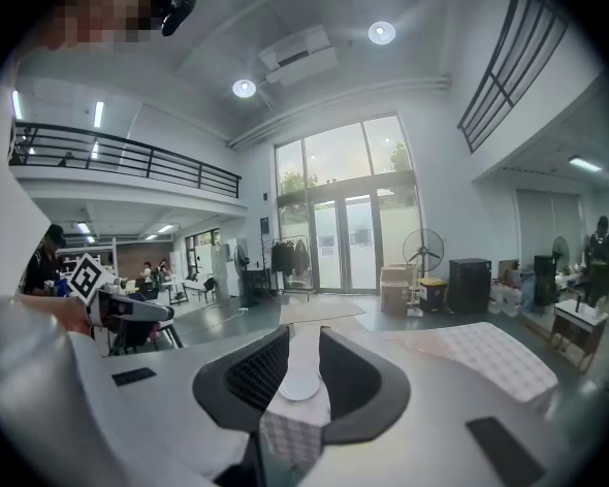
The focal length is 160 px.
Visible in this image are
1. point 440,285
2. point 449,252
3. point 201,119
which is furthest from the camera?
point 201,119

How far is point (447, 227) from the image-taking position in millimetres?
2378

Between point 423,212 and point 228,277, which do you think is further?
point 228,277

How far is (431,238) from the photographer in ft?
7.821

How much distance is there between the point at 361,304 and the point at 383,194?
2.468m

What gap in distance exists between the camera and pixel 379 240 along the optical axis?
324.6 centimetres

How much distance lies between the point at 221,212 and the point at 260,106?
3215mm

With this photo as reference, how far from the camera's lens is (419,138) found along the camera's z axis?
2550 mm

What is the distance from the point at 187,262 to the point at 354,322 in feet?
20.790

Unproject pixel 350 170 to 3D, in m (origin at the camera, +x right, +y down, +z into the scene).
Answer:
(1.113, -1.782, 3.485)

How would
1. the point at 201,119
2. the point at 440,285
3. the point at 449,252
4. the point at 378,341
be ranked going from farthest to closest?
the point at 201,119, the point at 449,252, the point at 440,285, the point at 378,341

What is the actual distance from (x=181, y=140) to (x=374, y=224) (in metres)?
4.816

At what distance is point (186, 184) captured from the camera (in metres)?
2.912

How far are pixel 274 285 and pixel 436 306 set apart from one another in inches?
142.94

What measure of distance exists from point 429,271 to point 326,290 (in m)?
2.378

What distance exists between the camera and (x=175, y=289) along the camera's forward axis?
3.936 metres

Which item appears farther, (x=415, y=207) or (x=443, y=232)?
(x=415, y=207)

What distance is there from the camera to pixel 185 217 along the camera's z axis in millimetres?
3854

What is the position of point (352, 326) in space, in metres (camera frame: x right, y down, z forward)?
(0.705, 1.223, 2.040)

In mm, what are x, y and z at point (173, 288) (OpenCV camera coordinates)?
(-4108, 1383, 3901)

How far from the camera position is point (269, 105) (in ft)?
10.864

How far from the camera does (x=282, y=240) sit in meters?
3.857

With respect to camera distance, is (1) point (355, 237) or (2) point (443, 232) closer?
(2) point (443, 232)
